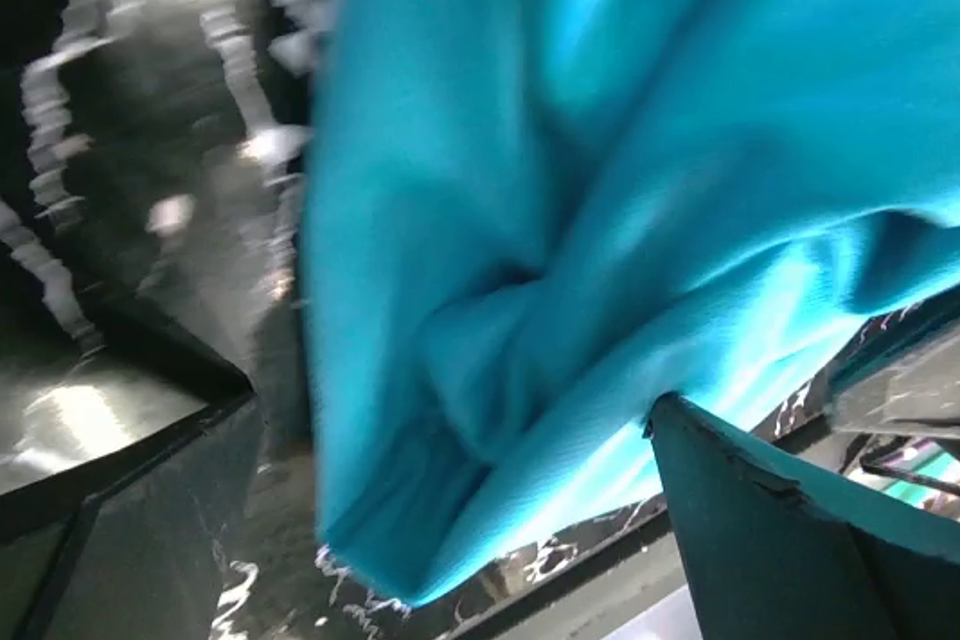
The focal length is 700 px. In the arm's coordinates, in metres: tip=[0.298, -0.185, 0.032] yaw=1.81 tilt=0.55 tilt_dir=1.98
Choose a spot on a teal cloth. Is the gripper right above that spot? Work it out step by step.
Teal cloth: at (657, 130)
Spot straight below the gripper: (451, 406)
Error right in the image ≈ 0.037 m
Error up in the image ≈ 0.058 m
Image right, in the arm's axes = (cos(yaw), sin(yaw)) = (cos(1.81), sin(1.81)) = (-0.237, 0.972)
Image up, in the arm's axes = (-sin(yaw), cos(yaw)) = (-0.972, -0.237)
Move = error right × image right + error up × image up = 0.037 × (-0.237, 0.972) + 0.058 × (-0.972, -0.237) = (-0.065, 0.022) m
Goal = tip + move = (0.298, -0.185) + (-0.065, 0.022) = (0.233, -0.163) m
Distance to move = √((-0.065)² + 0.022²) = 0.069 m
Lined up (within 0.02 m)? 0.069 ≥ 0.02, so no
